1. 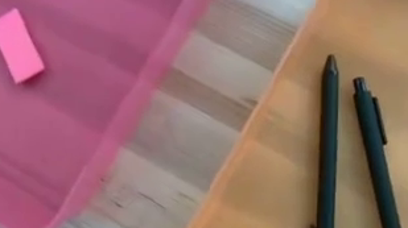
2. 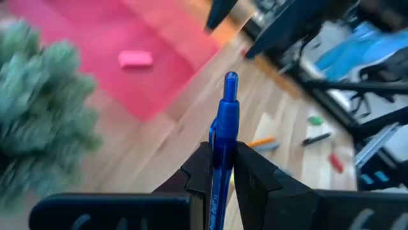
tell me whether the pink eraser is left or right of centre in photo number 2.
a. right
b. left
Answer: b. left
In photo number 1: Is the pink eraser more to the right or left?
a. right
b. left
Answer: b. left
